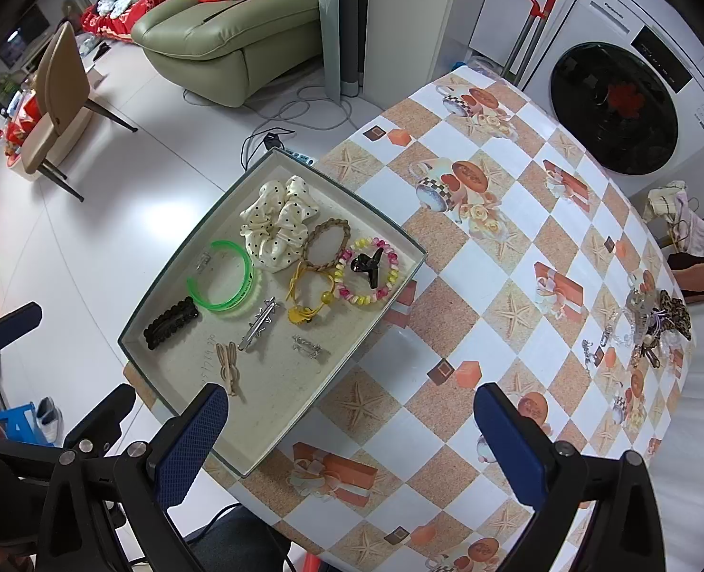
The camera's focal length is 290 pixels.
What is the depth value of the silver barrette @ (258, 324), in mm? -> 280 mm
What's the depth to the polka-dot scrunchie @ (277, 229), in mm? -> 294 mm
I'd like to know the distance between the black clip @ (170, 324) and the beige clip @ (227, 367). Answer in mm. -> 85 mm
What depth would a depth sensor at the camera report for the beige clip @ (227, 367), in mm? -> 275 mm
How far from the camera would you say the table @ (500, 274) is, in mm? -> 311 mm
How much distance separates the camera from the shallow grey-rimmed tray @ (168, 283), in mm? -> 285 mm
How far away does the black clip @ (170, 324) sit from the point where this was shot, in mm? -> 280 mm
